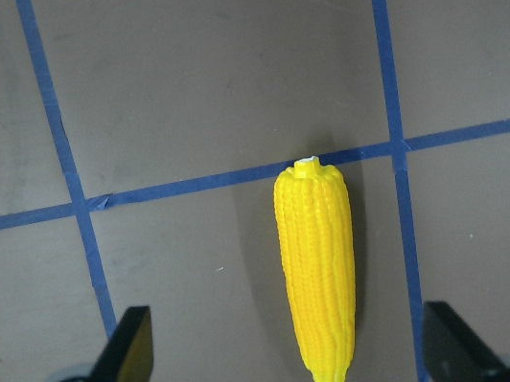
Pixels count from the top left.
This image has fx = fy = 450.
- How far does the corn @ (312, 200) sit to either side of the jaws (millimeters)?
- 26 mm to the right
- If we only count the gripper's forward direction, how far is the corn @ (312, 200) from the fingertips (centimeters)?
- roughly 12.9 cm
